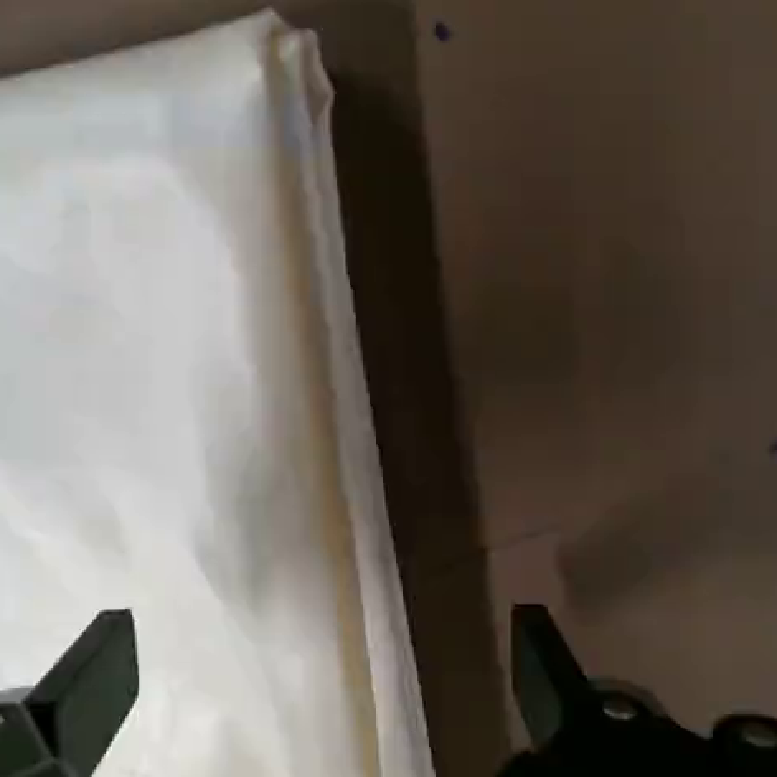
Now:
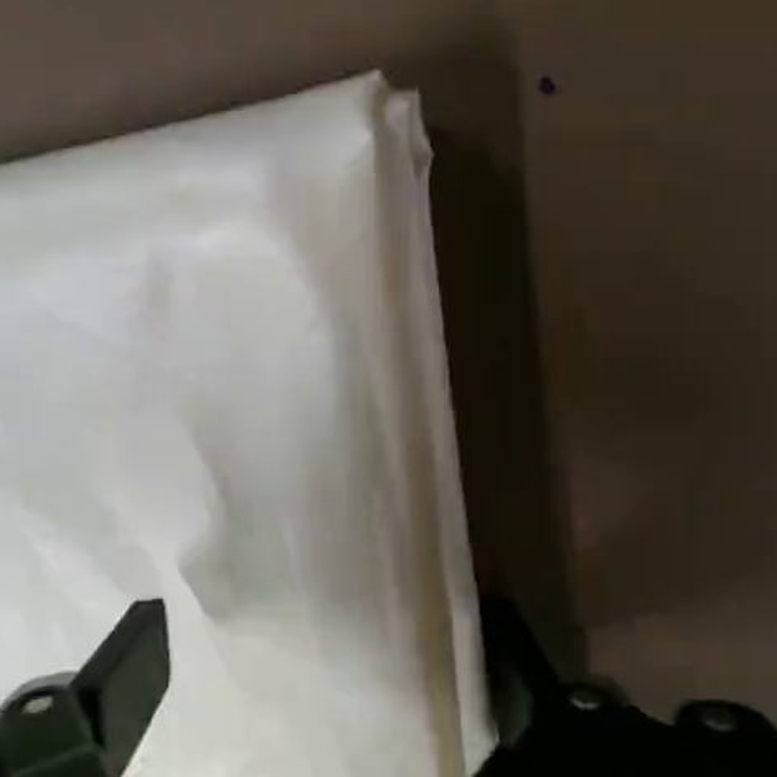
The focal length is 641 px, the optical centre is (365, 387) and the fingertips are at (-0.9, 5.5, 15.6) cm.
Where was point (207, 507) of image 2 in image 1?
[149, 451]
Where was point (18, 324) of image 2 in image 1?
out of view
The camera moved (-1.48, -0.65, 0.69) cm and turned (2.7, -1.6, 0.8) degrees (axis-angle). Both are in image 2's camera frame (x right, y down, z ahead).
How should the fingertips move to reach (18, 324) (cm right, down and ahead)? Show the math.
Match in image 1: out of view, so can't triangulate
Estimated depth ≈ 14.1 cm
Right of the camera = (x − centre x) × depth / focal length = (18 − 365) × 14.1 / 641 = -7.6 cm
Down from the camera = (y − centre y) × depth / focal length = (324 − 387) × 14.1 / 641 = -1.4 cm
Offset = (right, down, depth) − fingertips = (-7.6, -1.4, 14.1) − (-0.9, 5.5, 15.6) = (-6.7, -6.9, -1.5) cm
Would the fingertips close on that exact spot? no
